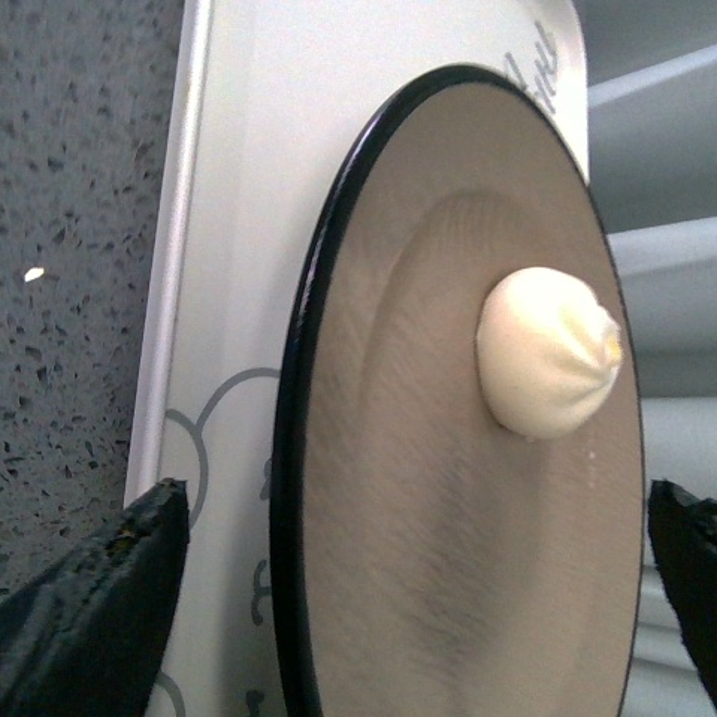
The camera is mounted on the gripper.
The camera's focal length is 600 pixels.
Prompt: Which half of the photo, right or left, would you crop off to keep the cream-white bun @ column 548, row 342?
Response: left

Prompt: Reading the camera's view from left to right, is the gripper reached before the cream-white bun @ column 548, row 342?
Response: yes

